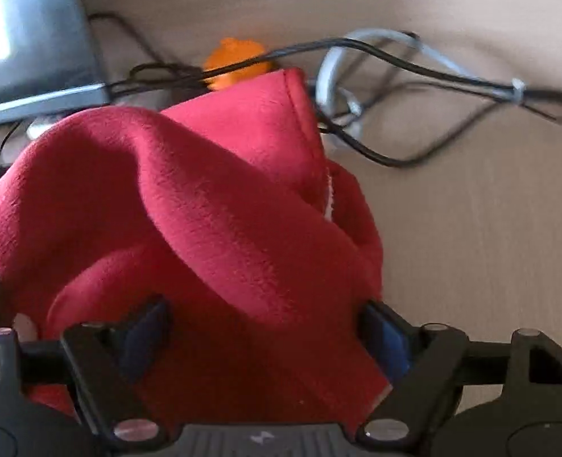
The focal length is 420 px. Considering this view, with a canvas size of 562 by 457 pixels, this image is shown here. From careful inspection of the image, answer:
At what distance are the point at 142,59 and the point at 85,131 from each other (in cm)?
31.8

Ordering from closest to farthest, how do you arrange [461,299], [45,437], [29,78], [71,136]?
1. [45,437]
2. [71,136]
3. [461,299]
4. [29,78]

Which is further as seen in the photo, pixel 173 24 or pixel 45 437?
pixel 173 24

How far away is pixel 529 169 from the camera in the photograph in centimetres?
27.0

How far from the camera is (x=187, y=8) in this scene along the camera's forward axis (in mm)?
362

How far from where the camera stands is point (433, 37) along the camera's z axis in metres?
0.327

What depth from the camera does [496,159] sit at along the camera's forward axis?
28.2cm

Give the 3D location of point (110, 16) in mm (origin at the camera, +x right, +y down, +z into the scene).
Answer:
(-173, -215, 373)

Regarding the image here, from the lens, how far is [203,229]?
114mm

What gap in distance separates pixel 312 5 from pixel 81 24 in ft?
0.645

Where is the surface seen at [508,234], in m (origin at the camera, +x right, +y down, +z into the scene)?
(0.140, 0.005, 0.238)

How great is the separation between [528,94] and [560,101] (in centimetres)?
3.2

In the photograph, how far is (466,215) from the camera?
255 millimetres

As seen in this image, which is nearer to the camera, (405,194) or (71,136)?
(71,136)

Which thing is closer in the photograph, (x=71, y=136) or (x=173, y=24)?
(x=71, y=136)

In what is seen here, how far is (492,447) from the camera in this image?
0.051 meters

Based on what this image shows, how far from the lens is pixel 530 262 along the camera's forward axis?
22.0 centimetres

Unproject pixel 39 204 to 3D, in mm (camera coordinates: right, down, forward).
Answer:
(-78, -7, 123)

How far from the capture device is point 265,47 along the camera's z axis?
0.374m

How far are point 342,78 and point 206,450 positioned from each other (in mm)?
339

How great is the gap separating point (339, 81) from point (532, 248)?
0.686 ft

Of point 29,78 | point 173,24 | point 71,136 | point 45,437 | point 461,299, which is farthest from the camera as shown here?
point 173,24

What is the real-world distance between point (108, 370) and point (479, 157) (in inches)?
11.37
